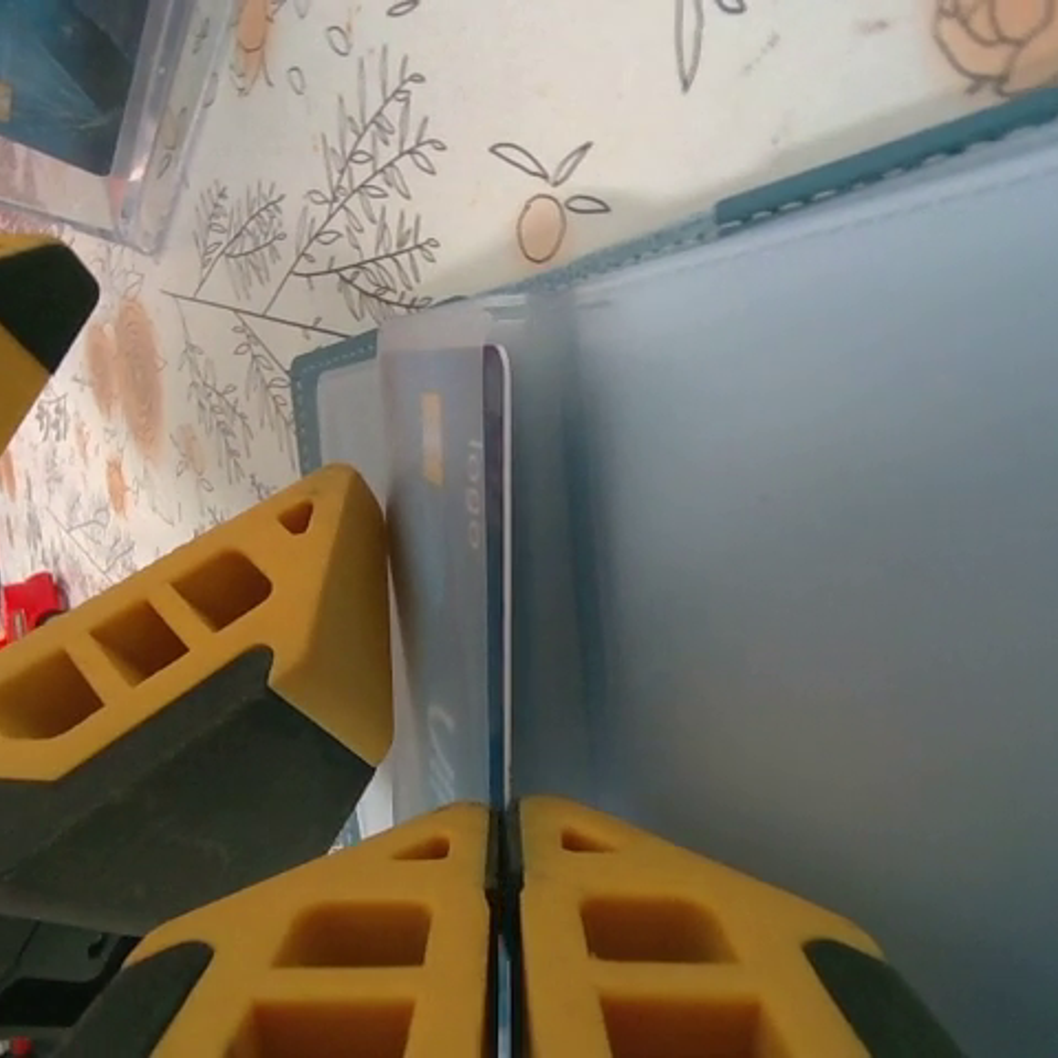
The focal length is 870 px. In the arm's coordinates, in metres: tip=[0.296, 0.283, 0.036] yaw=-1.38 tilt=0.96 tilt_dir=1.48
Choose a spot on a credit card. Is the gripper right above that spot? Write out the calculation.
Credit card: pixel (455, 552)
Where the gripper would land: (636, 787)
Gap right in the image ≈ -0.019 m
Gap up in the image ≈ 0.027 m
Image right, in the arm's axes = (cos(yaw), sin(yaw)) = (cos(-1.38), sin(-1.38)) = (0.190, -0.982)
Image up, in the arm's axes = (-sin(yaw), cos(yaw)) = (0.982, 0.190)
Move = gap right × image right + gap up × image up = -0.019 × (0.190, -0.982) + 0.027 × (0.982, 0.190) = (0.023, 0.024) m
New position = tip + move = (0.296, 0.283) + (0.023, 0.024) = (0.319, 0.307) m
Length of the move = √(0.023² + 0.024²) = 0.033 m
Lined up (within 0.02 m)? 0.033 ≥ 0.02, so no
